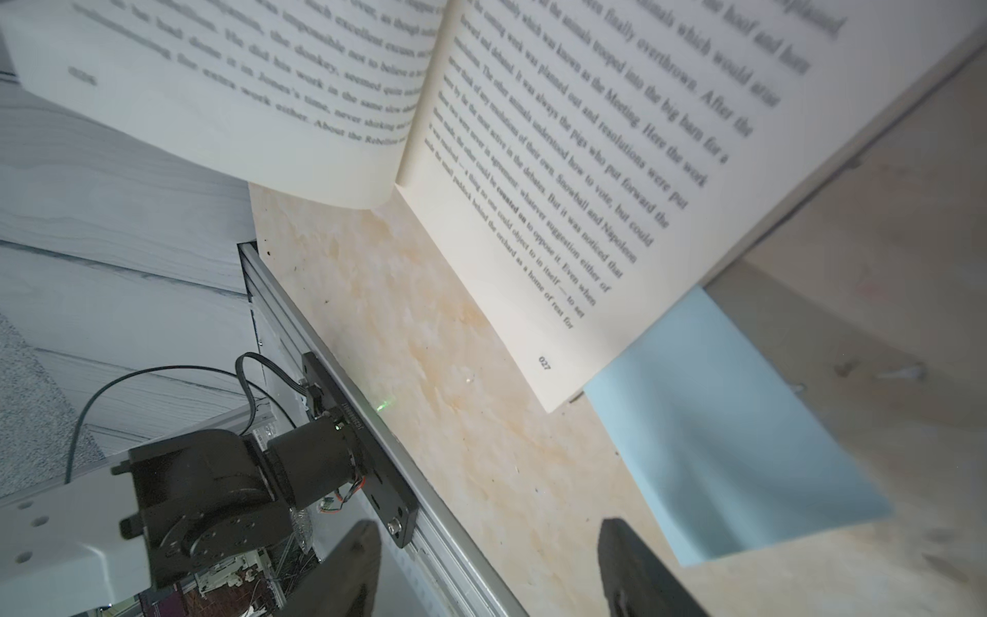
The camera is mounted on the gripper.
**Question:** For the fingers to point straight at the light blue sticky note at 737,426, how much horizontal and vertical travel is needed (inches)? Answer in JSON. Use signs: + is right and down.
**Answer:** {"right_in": 2.6, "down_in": -1.0}

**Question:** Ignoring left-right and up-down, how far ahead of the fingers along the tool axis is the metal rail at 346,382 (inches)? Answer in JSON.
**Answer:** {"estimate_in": 8.1}

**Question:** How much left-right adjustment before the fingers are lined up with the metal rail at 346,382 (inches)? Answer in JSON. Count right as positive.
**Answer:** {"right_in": -5.4}

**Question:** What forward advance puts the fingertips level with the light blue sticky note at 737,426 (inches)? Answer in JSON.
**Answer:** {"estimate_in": 0.3}

